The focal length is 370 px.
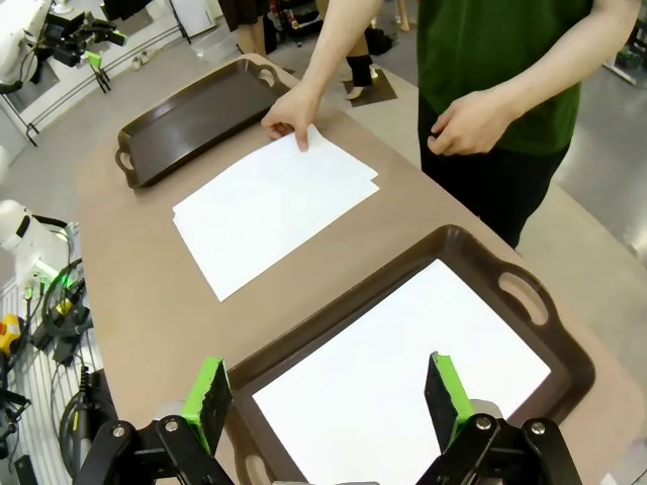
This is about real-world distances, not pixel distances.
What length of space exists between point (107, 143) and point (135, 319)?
59.2 centimetres

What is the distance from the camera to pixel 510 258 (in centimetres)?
43.9

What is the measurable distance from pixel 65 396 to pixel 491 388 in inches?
32.18

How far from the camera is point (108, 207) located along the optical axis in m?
0.682

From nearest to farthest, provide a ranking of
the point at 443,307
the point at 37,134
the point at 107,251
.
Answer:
the point at 443,307
the point at 107,251
the point at 37,134

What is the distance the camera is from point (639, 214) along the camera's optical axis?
1348mm

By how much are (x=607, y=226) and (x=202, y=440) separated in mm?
1877

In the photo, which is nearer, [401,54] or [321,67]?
[321,67]

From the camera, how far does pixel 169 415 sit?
0.093 meters

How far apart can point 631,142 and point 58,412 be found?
2.845 m

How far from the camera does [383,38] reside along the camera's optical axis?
236.6 cm

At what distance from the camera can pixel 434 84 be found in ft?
2.076

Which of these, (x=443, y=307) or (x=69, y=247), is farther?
(x=69, y=247)

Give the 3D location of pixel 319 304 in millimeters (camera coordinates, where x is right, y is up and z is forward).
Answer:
(-8, -66, 474)

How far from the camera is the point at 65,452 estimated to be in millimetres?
534

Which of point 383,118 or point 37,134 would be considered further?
point 37,134

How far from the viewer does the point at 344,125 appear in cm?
66.0

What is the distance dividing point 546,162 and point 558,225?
102.8 centimetres

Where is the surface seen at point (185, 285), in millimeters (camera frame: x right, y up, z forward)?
(-216, -48, 532)

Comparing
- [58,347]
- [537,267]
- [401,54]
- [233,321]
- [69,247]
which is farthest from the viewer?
[401,54]

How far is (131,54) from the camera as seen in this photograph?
3.474 meters

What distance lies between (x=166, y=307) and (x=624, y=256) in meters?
1.781

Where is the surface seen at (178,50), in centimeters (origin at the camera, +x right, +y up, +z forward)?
(-168.4, 233.4, 347.7)
